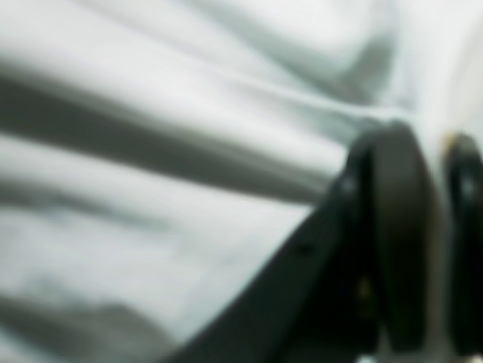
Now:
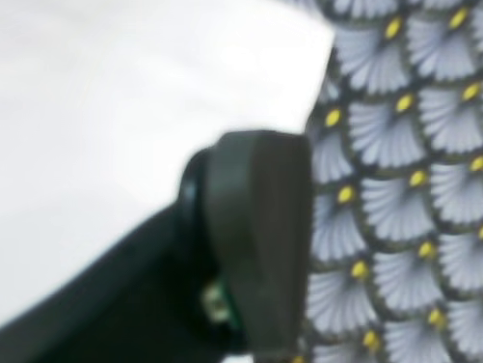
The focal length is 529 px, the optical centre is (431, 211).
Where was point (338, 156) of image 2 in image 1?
hidden
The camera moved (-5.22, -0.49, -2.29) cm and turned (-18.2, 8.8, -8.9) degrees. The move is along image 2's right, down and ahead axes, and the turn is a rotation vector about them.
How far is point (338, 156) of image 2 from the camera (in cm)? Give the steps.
Same point in image 1: hidden, so can't triangulate
Estimated depth ≈ 18.4 cm
